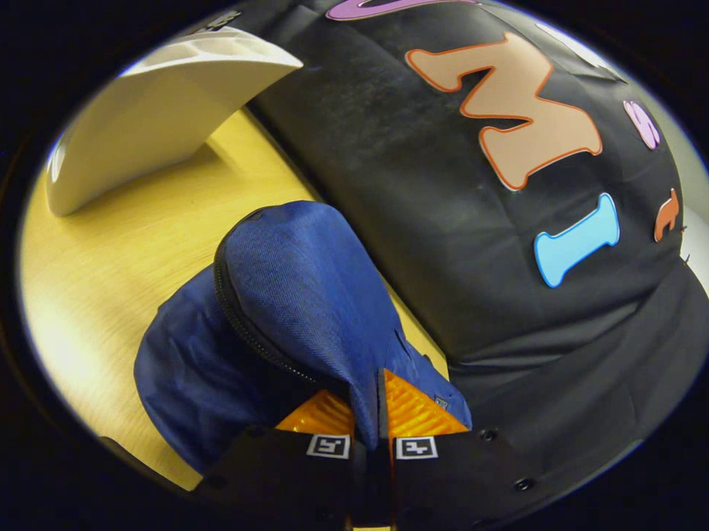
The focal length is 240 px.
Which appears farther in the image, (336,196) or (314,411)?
(336,196)

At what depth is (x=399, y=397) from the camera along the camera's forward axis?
0.329 ft

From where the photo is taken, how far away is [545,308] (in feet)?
1.491

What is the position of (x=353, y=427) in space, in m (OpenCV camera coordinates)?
(-0.002, 0.076, 0.077)

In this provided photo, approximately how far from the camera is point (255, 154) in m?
0.349

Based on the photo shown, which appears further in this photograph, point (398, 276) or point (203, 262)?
point (398, 276)

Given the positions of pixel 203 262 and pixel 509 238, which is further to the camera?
pixel 509 238

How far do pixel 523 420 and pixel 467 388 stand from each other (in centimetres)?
26.7

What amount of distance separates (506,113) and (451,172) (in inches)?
7.01

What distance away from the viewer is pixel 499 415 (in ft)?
1.779

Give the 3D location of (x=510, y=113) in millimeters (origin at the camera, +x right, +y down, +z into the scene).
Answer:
(263, -312, 261)

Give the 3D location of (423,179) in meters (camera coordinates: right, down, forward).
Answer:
(0.123, -0.180, 0.393)

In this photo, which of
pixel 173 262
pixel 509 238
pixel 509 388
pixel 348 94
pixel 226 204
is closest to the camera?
pixel 173 262

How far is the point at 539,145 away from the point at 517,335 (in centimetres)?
54.5

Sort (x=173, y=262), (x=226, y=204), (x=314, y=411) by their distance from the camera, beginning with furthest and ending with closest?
(x=226, y=204) > (x=173, y=262) > (x=314, y=411)

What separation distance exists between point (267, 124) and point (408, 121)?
32.6cm

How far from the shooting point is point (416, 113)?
0.324m

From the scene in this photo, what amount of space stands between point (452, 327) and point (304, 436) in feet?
1.860

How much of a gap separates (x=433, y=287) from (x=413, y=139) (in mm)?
356

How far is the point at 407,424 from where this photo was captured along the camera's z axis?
7.6 cm

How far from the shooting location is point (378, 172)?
41.0 centimetres

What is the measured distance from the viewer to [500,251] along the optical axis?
0.418 meters

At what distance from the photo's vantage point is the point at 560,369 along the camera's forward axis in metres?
0.493
